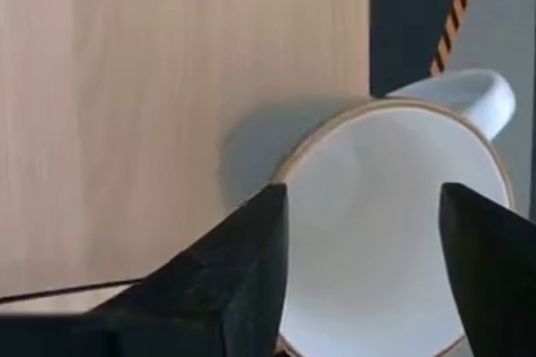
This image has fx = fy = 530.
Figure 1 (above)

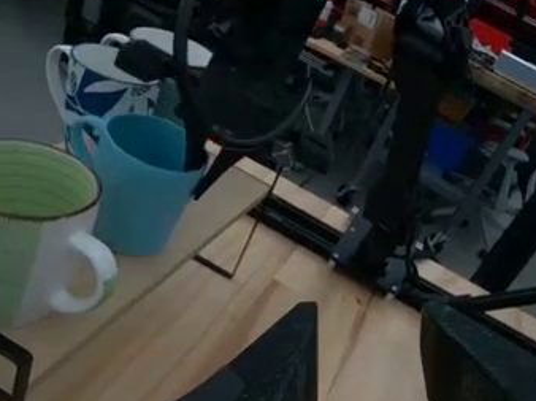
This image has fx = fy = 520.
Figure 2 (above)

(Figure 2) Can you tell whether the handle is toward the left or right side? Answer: left
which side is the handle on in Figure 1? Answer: right
